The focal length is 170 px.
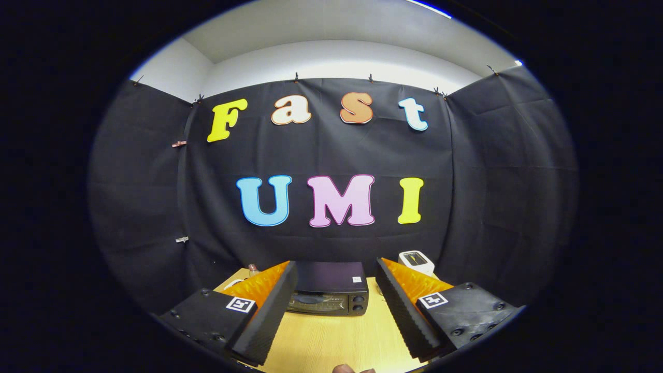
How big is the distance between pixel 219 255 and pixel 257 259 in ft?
1.012

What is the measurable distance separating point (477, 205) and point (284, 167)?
1.235 m

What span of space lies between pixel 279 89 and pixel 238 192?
0.792m

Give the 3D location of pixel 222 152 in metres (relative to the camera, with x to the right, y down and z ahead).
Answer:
(-0.715, -0.260, 0.845)

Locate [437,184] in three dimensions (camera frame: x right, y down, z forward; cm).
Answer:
(63.9, -3.3, 91.1)

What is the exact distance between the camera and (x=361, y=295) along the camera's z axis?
449 millimetres

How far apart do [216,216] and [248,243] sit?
0.285m

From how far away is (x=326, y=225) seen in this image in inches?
34.93

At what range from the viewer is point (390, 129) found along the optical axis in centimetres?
88.7

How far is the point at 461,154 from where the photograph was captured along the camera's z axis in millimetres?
873

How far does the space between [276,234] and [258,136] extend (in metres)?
0.659

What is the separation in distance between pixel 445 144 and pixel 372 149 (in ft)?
1.791

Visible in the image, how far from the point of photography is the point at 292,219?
34.90 inches

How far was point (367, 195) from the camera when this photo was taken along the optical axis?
2.905ft

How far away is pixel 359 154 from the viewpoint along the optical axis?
2.881 feet

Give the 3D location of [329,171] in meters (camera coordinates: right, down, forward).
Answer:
(-0.035, -0.103, 0.880)

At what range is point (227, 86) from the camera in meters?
0.857

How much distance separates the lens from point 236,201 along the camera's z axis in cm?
87.2
